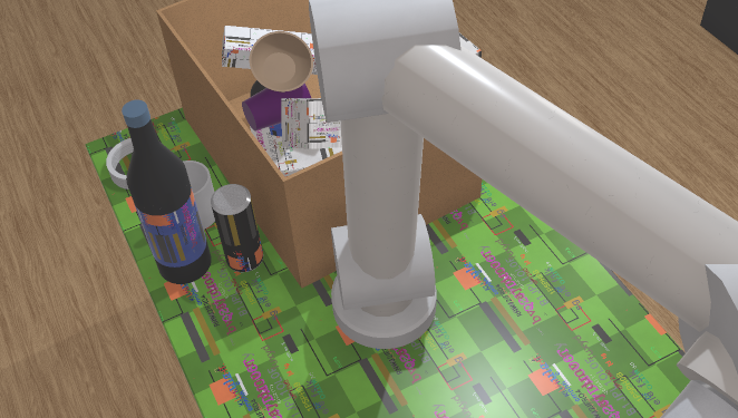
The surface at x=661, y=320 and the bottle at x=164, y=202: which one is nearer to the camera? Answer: the bottle at x=164, y=202
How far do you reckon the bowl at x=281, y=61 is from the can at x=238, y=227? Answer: 26.7 centimeters
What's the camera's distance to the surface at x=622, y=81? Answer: 259.7 centimeters
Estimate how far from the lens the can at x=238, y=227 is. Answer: 118.1 centimeters
